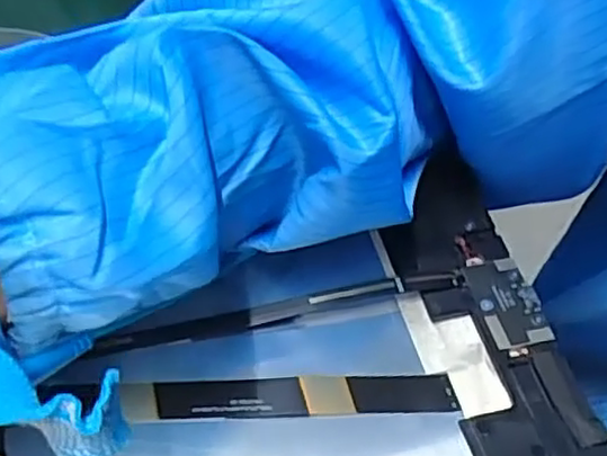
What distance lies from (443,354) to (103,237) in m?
0.125

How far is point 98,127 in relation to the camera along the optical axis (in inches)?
7.50

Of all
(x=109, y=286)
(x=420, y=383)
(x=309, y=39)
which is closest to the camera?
(x=109, y=286)

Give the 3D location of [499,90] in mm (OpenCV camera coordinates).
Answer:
(62, -43, 241)

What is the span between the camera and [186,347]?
0.249 meters

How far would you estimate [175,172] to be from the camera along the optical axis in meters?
0.198

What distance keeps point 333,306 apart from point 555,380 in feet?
0.255

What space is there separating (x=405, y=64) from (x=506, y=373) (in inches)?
4.29

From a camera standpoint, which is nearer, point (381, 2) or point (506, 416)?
point (506, 416)

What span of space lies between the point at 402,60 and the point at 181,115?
0.299ft

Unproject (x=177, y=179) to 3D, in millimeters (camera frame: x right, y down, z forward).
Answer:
(-33, -12, 197)

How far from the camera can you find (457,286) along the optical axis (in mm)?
263

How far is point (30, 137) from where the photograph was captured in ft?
0.591

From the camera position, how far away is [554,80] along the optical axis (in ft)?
0.808

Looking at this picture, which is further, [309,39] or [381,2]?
[381,2]

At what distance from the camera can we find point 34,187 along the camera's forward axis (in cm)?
17.4

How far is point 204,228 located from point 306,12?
66mm

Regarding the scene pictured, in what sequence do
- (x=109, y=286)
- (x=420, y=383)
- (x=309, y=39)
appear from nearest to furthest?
(x=109, y=286) → (x=309, y=39) → (x=420, y=383)

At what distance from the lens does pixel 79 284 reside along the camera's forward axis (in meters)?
0.176

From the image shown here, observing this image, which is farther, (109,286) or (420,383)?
(420,383)

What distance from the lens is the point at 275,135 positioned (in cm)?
23.4

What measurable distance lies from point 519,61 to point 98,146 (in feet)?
0.428

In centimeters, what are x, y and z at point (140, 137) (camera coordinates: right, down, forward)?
(-4.3, -2.3, 19.9)
